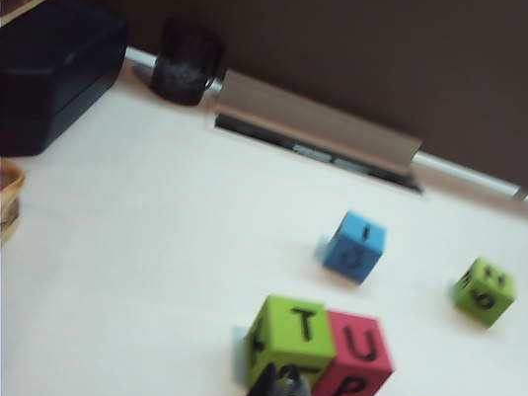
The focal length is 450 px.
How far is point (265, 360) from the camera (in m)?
0.317
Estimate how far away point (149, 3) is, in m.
0.651
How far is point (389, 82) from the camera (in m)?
0.776
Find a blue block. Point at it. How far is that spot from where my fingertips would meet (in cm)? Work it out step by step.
Where the fingertips would meet: at (280, 382), depth ≈ 9.5 cm
Blue block: at (356, 246), depth ≈ 47.3 cm
Forward = object depth - fingertip depth = 47.3 - 9.5 = 37.8 cm
Right of the fingertips ≈ 4.4 cm
Down from the fingertips ≈ 0.8 cm
Distance = sqrt(forward^2 + right^2 + down^2) = sqrt(37.8^2 + 4.4^2 + 0.8^2) = 38.1 cm
